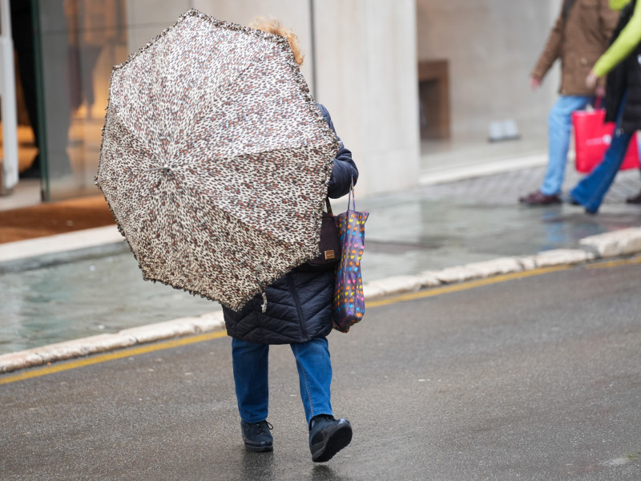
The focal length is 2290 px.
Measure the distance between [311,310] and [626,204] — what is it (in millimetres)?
12906

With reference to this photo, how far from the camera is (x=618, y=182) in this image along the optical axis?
2396 centimetres

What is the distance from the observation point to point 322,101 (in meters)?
23.9

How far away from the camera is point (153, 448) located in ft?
31.4

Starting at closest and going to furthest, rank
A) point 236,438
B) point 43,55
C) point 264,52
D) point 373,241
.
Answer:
point 264,52
point 236,438
point 373,241
point 43,55

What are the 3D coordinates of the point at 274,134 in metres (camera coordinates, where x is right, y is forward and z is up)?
(-0.16, 7.91, 0.37)

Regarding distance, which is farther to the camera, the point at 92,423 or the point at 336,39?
the point at 336,39

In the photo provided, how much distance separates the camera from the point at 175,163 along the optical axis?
314 inches

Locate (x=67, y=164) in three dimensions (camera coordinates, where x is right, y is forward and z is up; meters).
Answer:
(-2.66, 24.17, 0.80)

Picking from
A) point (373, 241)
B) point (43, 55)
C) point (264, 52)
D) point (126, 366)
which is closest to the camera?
point (264, 52)

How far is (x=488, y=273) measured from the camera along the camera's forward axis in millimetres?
16252

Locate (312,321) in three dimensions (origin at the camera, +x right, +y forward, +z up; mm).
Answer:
(-29, 8664, -304)

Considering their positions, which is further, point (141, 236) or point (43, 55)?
point (43, 55)

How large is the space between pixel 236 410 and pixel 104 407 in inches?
27.2

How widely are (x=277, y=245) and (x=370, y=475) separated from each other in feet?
3.93

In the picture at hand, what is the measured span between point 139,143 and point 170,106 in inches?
9.7

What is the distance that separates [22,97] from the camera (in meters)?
28.7

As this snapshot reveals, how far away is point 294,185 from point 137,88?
782 mm

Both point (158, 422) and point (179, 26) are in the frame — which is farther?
point (158, 422)

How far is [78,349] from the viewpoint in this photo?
12.8 meters

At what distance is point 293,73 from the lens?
26.5 feet

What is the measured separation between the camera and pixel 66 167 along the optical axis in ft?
79.2

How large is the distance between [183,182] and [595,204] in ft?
40.8
